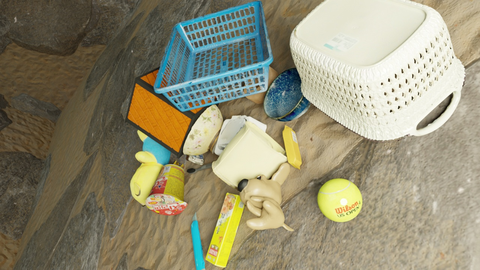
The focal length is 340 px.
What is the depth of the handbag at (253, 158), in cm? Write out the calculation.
Edges: (269, 136), (229, 185)
Real size ≈ 12.9 cm
Size in pixels = sqrt((269 - 229)^2 + (185 - 136)^2) = 63 px
Depth = focal length * real size / size in pixels = 340 * 12.9 / 63 = 69.6 cm
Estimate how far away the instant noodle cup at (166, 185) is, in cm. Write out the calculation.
Edges: (166, 164), (166, 215)
Real size ≈ 13.7 cm
Size in pixels = 215 - 164 = 51 px
Depth = focal length * real size / size in pixels = 340 * 13.7 / 51 = 91.3 cm
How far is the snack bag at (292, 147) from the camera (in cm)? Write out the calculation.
Edges: (286, 125), (296, 168)
Real size ≈ 8.6 cm
Size in pixels = sqrt((296 - 286)^2 + (168 - 125)^2) = 44 px
Depth = focal length * real size / size in pixels = 340 * 8.6 / 44 = 66.5 cm
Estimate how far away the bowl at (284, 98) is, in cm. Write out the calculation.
Edges: (281, 73), (298, 117)
Real size ≈ 9.7 cm
Size in pixels = sqrt((298 - 281)^2 + (117 - 73)^2) = 47 px
Depth = focal length * real size / size in pixels = 340 * 9.7 / 47 = 70.2 cm
